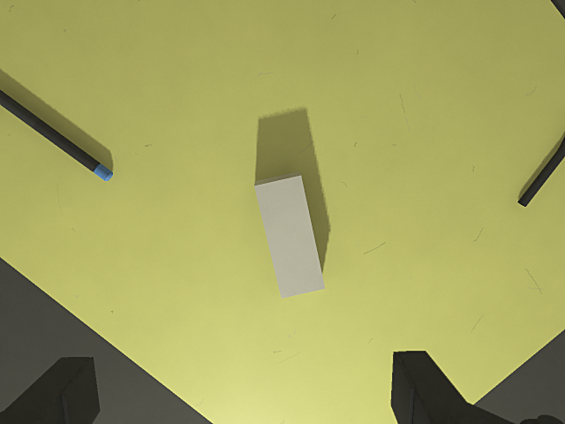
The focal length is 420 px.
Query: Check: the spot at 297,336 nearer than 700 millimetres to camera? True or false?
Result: true
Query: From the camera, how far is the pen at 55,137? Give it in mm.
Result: 252 millimetres
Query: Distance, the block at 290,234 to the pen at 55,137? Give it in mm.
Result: 154 millimetres
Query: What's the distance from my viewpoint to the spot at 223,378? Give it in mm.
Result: 303 millimetres
